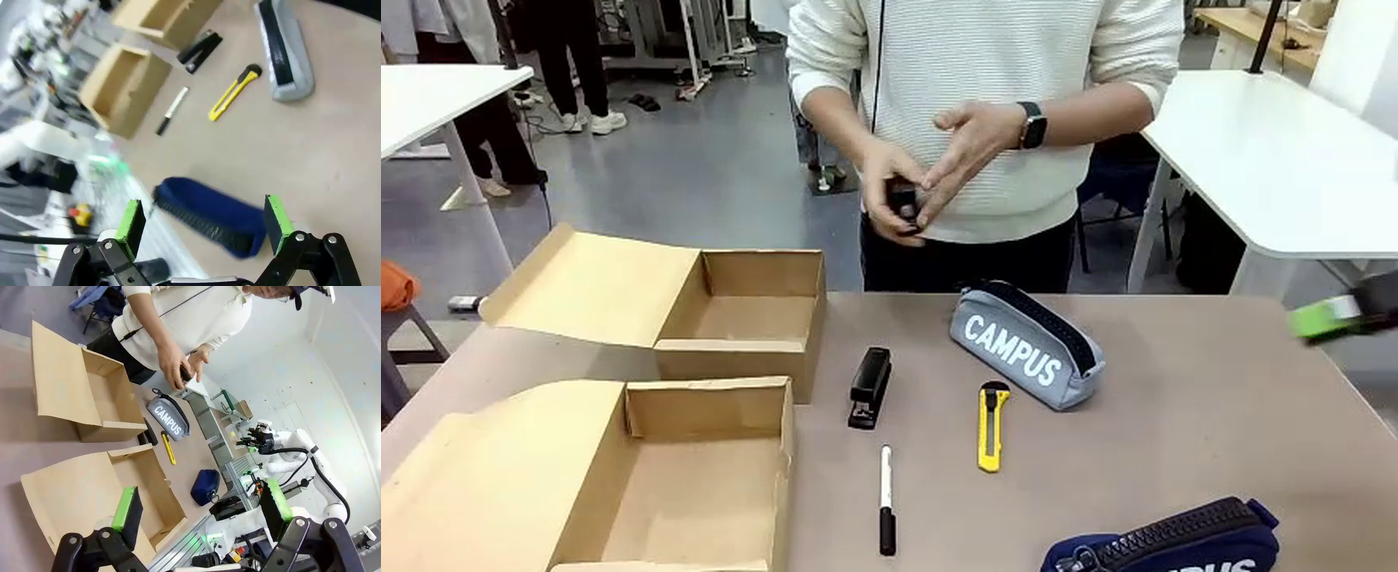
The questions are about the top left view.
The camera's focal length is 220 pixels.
**Question:** how far is point (337, 11) from the navy pouch at pixel (208, 214) in real life
Answer in centimetres. Tell me briefly.
**Answer:** The navy pouch at pixel (208, 214) and point (337, 11) sit about 47.5 cm from each other.

**Question:** distance from camera to the navy pouch at pixel (208, 214) in centimetres? Tell me briefly.
**Answer:** The navy pouch at pixel (208, 214) sits 31.9 cm from the camera.

**Question:** closest to cam between point (270, 257) and point (260, 151)? Tell me briefly.
**Answer:** Measured from the camera, the closer of point (270, 257) and point (260, 151) is point (270, 257).

**Question:** What's the distance between point (160, 231) and point (270, 257) in centimetres? Tell me briefly.
**Answer:** Measured point to point, point (160, 231) and point (270, 257) are 41.1 cm apart.

